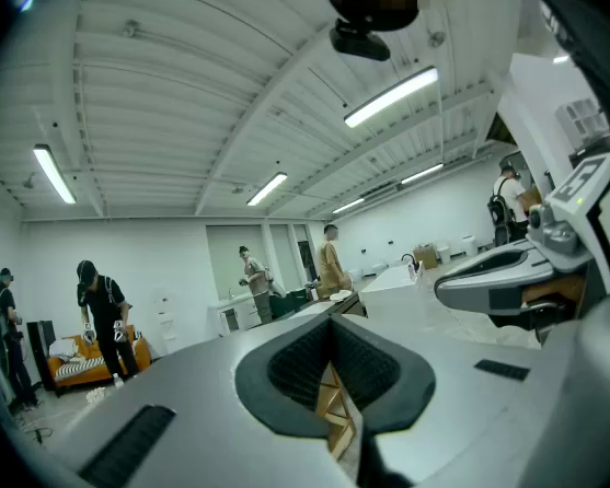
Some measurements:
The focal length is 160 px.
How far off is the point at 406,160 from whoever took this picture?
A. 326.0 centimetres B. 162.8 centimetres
A
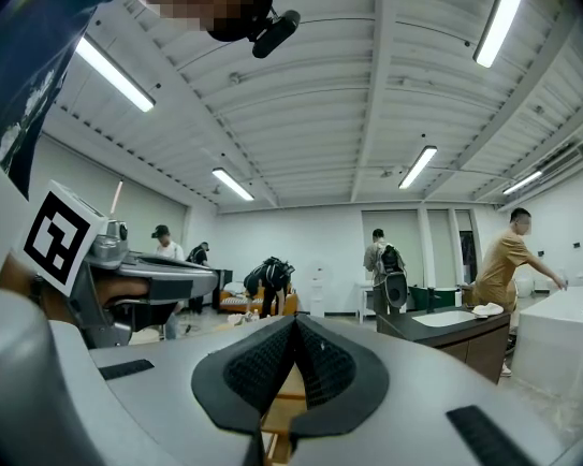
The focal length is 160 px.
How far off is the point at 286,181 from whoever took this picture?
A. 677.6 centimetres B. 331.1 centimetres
B
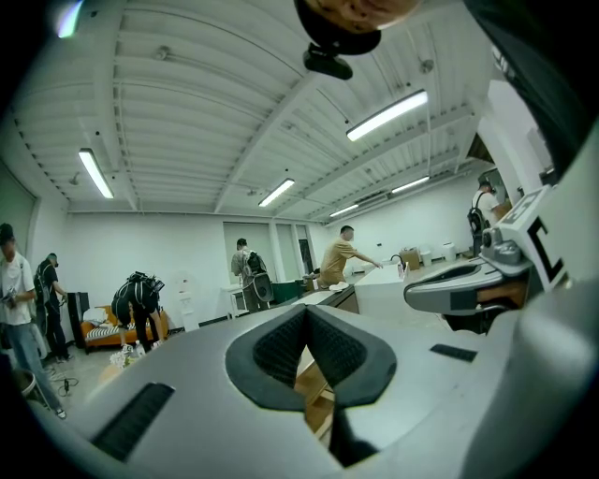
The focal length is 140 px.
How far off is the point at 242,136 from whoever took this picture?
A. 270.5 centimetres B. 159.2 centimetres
B
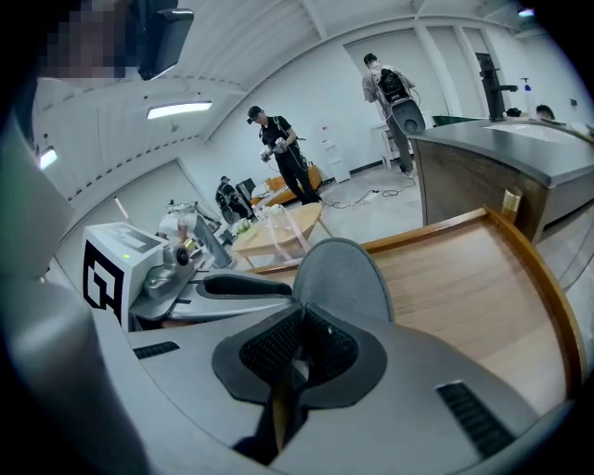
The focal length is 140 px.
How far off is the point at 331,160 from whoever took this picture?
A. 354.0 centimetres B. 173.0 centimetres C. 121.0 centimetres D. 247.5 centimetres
D
